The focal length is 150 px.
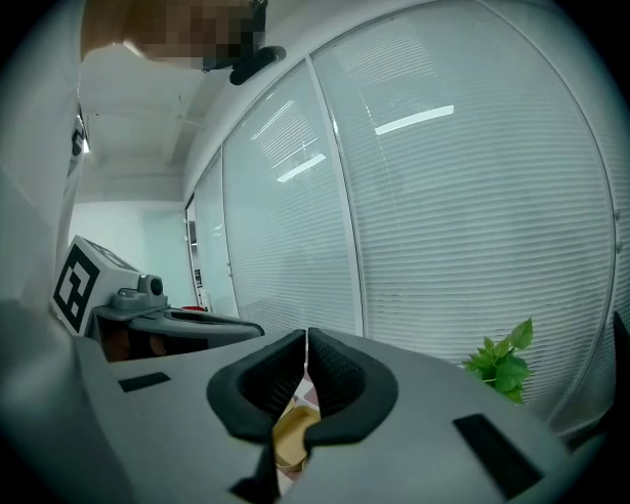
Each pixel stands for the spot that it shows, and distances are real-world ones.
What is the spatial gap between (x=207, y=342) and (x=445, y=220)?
1.940 feet

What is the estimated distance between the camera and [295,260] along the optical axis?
2.532ft

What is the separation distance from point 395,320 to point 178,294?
3.17 m

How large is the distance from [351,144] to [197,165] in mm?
2260

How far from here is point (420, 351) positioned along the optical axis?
452mm

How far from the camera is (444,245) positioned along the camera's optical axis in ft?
1.33

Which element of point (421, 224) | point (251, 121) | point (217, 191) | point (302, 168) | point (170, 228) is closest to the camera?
point (421, 224)

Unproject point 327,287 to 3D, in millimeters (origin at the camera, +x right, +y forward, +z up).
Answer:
(55, 675, -157)

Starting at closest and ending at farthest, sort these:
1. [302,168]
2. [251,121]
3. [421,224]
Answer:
[421,224], [302,168], [251,121]

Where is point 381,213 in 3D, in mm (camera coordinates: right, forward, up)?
(236, 518, 136)

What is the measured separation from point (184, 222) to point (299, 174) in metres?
2.80

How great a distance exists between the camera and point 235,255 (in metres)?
1.13

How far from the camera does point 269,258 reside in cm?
88.6

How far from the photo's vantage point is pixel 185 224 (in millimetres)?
2309

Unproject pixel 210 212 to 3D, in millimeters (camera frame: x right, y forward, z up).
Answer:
(-1089, 1405, 414)

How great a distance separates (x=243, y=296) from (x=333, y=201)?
986 millimetres

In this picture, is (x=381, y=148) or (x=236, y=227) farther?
(x=236, y=227)

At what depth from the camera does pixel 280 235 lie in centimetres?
81.9

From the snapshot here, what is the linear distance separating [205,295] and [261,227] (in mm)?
1553

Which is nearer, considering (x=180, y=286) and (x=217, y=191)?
(x=217, y=191)

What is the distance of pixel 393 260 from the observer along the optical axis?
50.8cm

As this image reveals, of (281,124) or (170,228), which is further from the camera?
(170,228)

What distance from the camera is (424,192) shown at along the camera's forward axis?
423 millimetres
